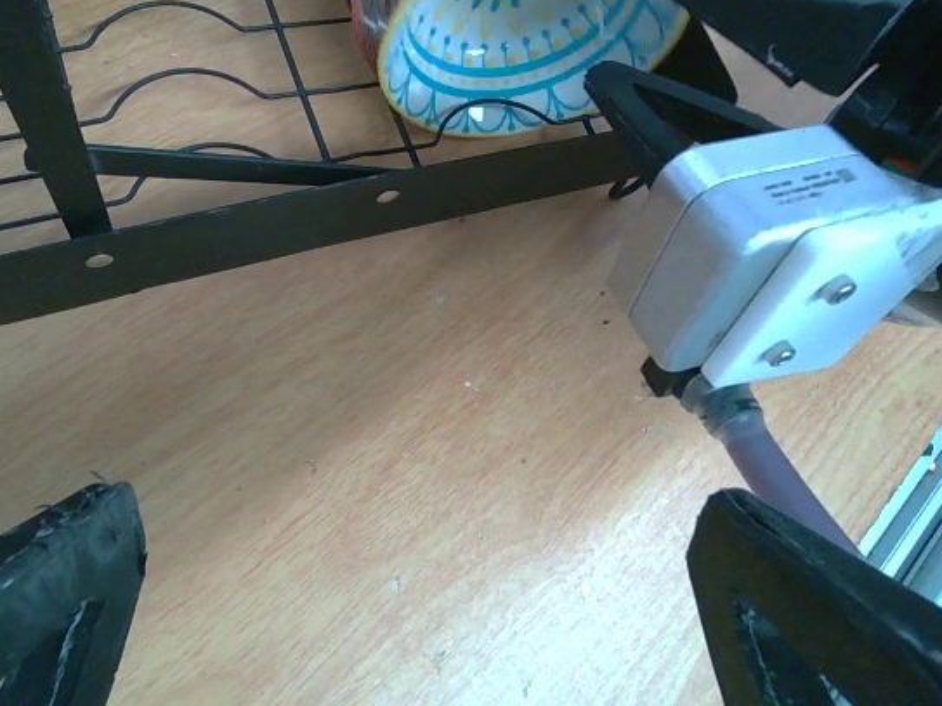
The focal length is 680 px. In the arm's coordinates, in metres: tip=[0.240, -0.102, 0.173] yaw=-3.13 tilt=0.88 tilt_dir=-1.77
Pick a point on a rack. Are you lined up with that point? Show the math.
Rack: pixel (261, 203)
Where the gripper would land if lowered vertically: (303, 552)
Offset right in the image ≈ -0.028 m
Offset up in the image ≈ 0.099 m
Image right, in the arm's axes = (cos(yaw), sin(yaw)) = (cos(-3.13), sin(-3.13)) = (-1.000, -0.012)
Image up, in the arm's axes = (-sin(yaw), cos(yaw)) = (0.012, -1.000)
Move = offset right * image right + offset up * image up = -0.028 * (-1.000, -0.012) + 0.099 * (0.012, -1.000) = (0.029, -0.099) m
Goal = tip + move = (0.240, -0.102) + (0.029, -0.099) = (0.269, -0.201) m
Length of the move = sqrt(0.029^2 + (-0.099)^2) = 0.103 m
Lined up (within 0.02 m)? 0.103 >= 0.02, so no
